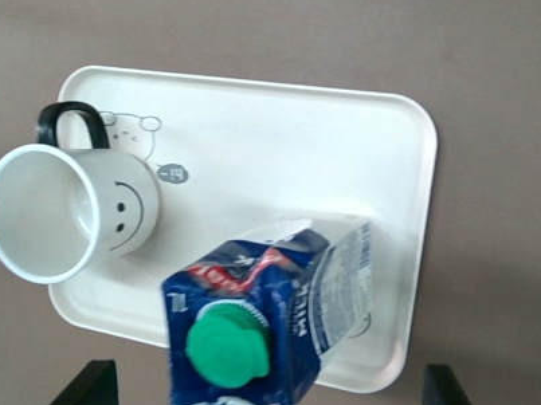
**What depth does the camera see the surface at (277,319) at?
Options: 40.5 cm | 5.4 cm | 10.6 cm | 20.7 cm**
20.7 cm

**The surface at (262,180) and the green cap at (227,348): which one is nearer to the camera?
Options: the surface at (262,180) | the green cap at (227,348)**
the green cap at (227,348)

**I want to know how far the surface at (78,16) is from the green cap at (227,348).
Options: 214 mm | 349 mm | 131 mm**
349 mm

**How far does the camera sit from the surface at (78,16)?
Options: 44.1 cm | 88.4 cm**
44.1 cm

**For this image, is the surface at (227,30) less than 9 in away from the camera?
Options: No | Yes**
No

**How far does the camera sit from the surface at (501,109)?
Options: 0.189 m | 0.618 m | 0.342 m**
0.342 m

